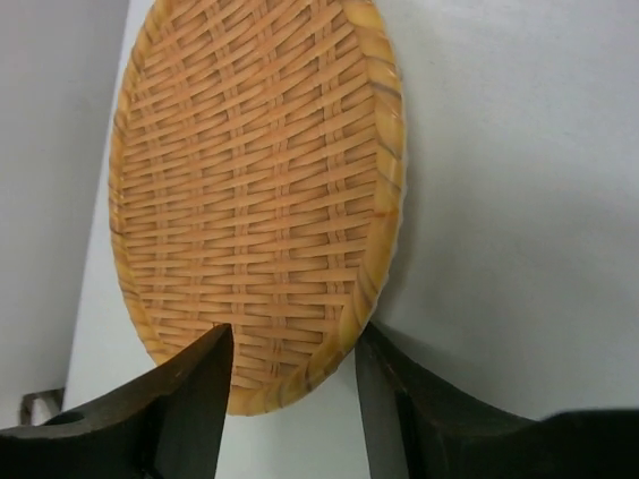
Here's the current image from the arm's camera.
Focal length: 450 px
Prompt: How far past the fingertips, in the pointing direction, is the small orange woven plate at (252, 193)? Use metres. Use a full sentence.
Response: Counting only the direction the gripper points, the small orange woven plate at (252, 193) is ahead of the jaw tips by 0.050 m.

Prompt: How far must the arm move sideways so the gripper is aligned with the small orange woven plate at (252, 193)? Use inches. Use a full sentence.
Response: Relative to the jaws, the side-to-side position of the small orange woven plate at (252, 193) is 0.6 in left.

